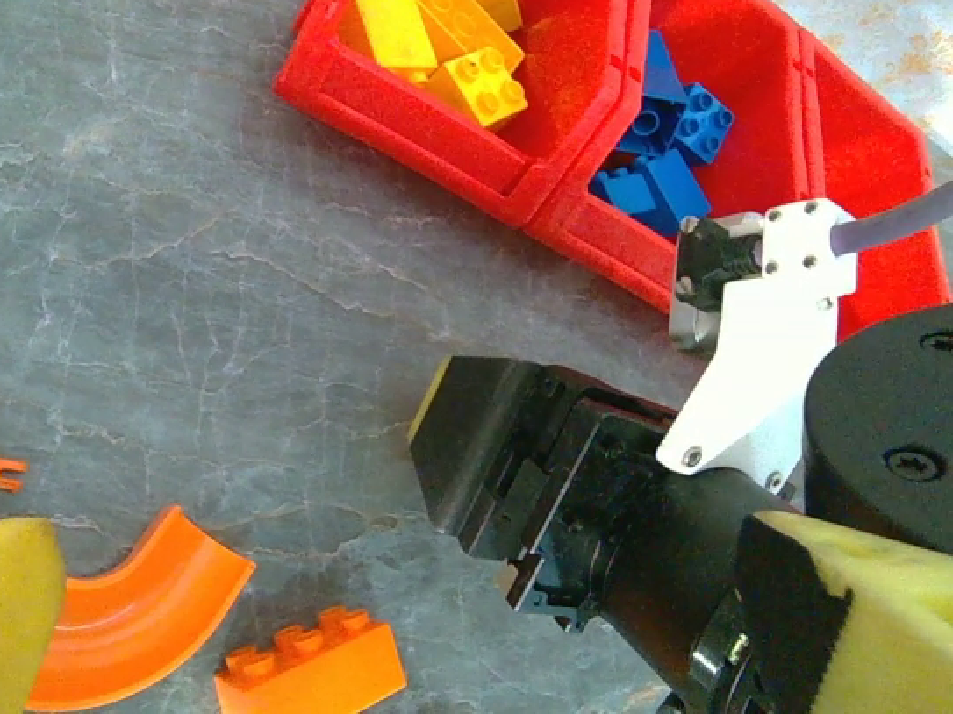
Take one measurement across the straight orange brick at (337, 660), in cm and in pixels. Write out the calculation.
Physical span: about 5.3 cm
Edges: (225, 660), (401, 660)
Span in the image = 401 - 225 = 176 px
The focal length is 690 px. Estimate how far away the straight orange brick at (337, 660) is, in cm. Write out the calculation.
Distance = focal length * physical span / span in the image = 690 * 5.3 / 176 = 20.8 cm
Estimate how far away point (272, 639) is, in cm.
22.3
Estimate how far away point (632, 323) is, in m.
0.355
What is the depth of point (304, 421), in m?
0.252
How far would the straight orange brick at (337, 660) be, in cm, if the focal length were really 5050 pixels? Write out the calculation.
Distance = focal length * physical span / span in the image = 5050 * 5.3 / 176 = 152.1 cm
